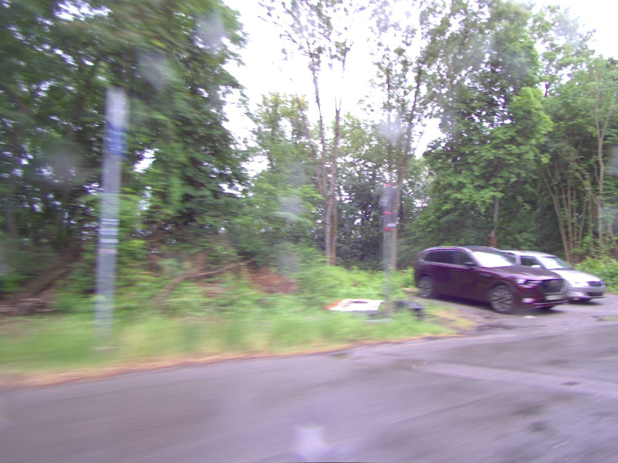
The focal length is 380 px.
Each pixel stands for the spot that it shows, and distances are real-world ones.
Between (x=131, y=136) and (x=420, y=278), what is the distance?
9709mm

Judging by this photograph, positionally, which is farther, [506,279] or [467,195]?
[467,195]

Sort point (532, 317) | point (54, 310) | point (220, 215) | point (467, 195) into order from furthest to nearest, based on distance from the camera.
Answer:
point (467, 195) → point (220, 215) → point (532, 317) → point (54, 310)

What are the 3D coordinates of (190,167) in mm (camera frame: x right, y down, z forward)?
(-4910, -2581, 16263)

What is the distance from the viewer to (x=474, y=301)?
11547 millimetres

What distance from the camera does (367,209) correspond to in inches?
1432

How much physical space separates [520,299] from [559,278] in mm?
1346

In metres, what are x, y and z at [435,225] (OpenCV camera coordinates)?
(9.45, -0.41, 27.71)

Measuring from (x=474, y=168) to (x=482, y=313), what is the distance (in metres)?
15.8

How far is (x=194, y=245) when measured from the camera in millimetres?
13360

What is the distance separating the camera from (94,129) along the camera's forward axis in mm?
19648

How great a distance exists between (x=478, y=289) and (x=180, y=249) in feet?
32.2

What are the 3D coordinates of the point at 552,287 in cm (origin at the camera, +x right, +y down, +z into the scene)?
(632, 141, 945)

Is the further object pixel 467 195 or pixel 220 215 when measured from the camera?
pixel 467 195

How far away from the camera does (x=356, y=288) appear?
14.0 meters

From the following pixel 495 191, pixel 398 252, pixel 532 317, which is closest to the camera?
pixel 532 317

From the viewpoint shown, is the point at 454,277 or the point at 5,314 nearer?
the point at 5,314

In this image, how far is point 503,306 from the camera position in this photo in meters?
10.3

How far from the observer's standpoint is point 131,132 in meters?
10.7

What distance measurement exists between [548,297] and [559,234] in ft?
60.2

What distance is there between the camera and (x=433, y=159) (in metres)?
25.6

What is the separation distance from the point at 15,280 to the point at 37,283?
1497mm

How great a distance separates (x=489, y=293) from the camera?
10058mm
